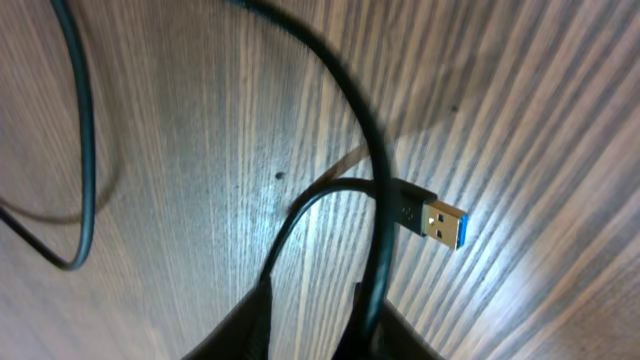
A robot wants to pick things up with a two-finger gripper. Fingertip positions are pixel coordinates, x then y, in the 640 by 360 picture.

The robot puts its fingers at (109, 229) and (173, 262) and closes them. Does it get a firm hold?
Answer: No

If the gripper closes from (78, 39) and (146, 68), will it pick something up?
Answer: No

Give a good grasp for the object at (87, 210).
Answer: [[74, 188], [123, 211]]

